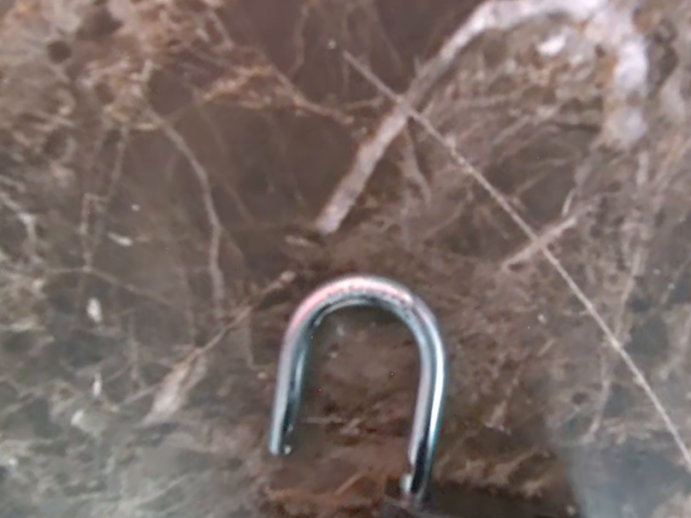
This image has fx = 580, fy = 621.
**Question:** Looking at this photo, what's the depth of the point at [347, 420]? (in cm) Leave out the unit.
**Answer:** 9.4

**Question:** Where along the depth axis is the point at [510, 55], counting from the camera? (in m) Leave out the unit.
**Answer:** 0.088

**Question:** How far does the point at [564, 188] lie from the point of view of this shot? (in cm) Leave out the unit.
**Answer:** 8.8

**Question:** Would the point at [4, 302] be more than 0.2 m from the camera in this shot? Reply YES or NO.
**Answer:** NO

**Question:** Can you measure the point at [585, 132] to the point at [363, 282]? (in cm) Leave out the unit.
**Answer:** 4.1

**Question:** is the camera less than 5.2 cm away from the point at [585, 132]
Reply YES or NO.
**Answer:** NO

